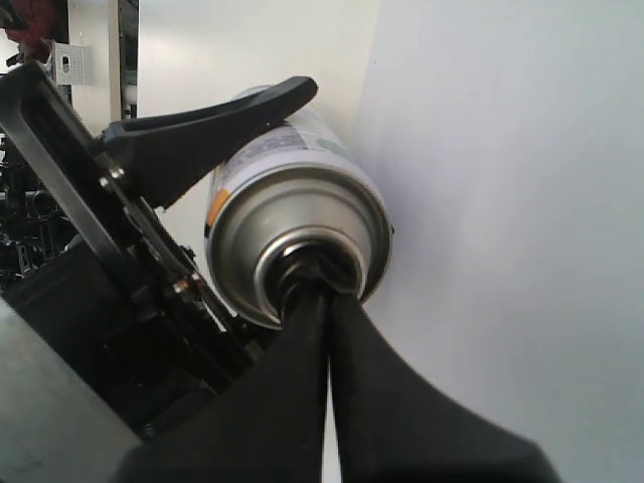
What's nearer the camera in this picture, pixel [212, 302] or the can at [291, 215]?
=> can at [291, 215]
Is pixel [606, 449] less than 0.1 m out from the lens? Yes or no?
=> No
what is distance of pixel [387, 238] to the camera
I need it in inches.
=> 6.7
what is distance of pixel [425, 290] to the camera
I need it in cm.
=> 23.2
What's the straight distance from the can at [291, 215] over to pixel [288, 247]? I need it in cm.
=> 1.1
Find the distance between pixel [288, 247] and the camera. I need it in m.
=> 0.149
